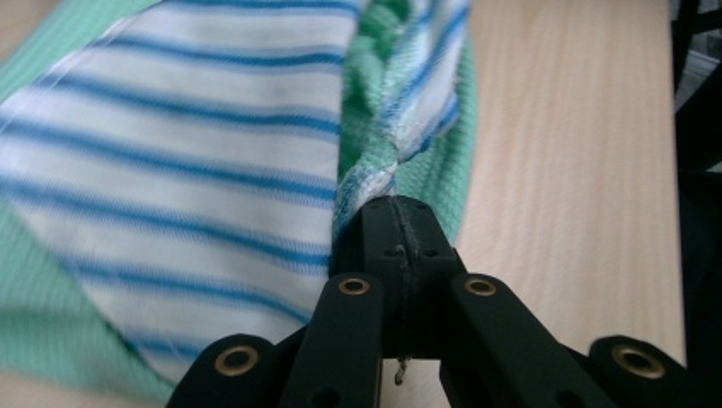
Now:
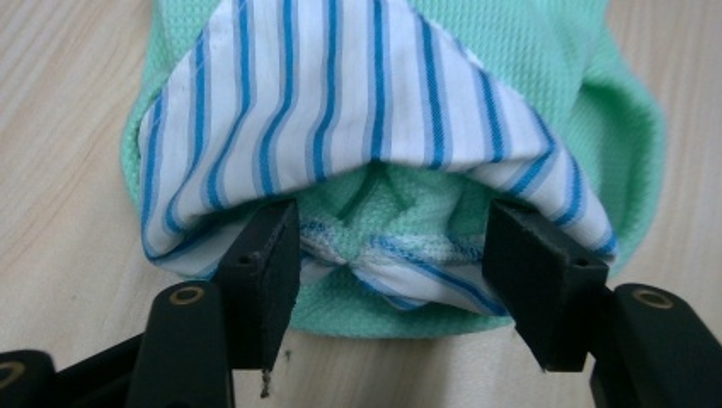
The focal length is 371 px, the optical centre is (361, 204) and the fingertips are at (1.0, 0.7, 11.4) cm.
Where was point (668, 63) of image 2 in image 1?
[523, 112]
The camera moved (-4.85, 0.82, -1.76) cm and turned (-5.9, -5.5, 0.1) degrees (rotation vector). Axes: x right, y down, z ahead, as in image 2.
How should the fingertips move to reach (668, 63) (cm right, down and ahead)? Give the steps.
Match in image 1: (523, 112)
Lens distortion: small
With the camera's turn undone = (523, 112) rotated by (5.9, 5.5, -0.1) degrees = (573, 64)
Parallax in x = 573 - 668 = -95 px
Pixels from centre = 573 - 361 = 212 px
Depth = (focal length × move right - pixels from centre × move ahead) / parallax = (371 × (-4.85) - 212 × (-1.76)) / (-95) = (-1799.35 - (-373.12)) / (-95) = -1426.23 / (-95) = 15.0 cm
Right of the camera = (x - centre x) × depth / focal length = (668 - 361) × 15.0 / 371 = 12.4 cm
Down from the camera = (y - centre y) × depth / focal length = (63 - 204) × 15.0 / 371 = -5.7 cm
From the fingertips = (right, down, depth) - fingertips = (12.4, -5.7, 15.0) - (1.0, 0.7, 11.4) = (11.4, -6.4, 3.6) cm
Between the fingers? no
